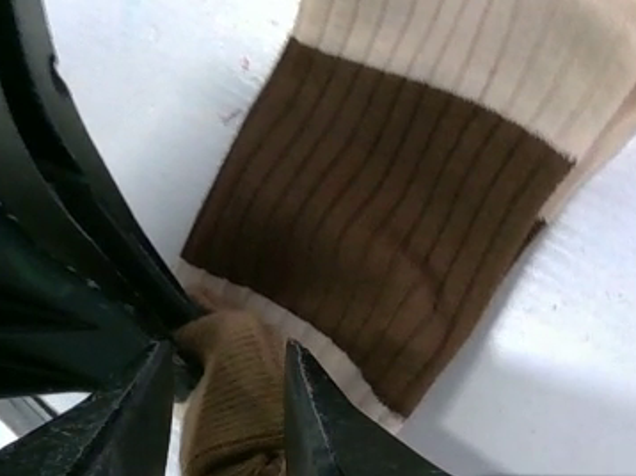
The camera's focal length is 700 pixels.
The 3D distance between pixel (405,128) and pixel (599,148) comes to 0.042 meters.
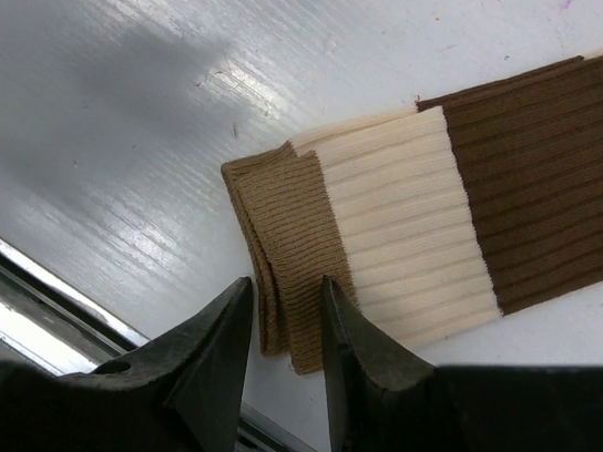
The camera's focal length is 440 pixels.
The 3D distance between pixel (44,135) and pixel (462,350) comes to 0.165 meters.
